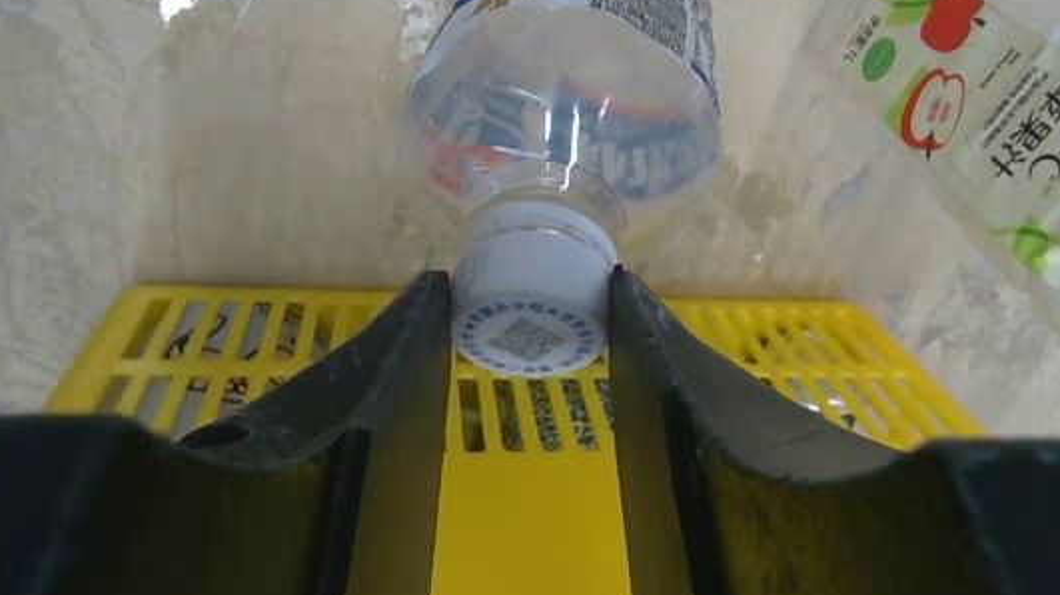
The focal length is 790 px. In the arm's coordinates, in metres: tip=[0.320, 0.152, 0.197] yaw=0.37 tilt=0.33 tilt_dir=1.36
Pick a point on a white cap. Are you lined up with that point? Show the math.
White cap: at (526, 298)
Where the gripper would land: (529, 284)
Error right in the image ≈ -0.003 m
Error up in the image ≈ 0.008 m
Image right, in the arm's axes = (cos(yaw), sin(yaw)) = (cos(0.37), sin(0.37)) = (0.932, 0.362)
Image up, in the arm's axes = (-sin(yaw), cos(yaw)) = (-0.362, 0.932)
Move = error right × image right + error up × image up = -0.003 × (0.932, 0.362) + 0.008 × (-0.362, 0.932) = (-0.006, 0.006) m
New position = tip + move = (0.320, 0.152) + (-0.006, 0.006) = (0.314, 0.158) m
Distance to move = √((-0.006)² + 0.006²) = 0.008 m
Lined up (within 0.02 m)? 0.008 < 0.02, so yes
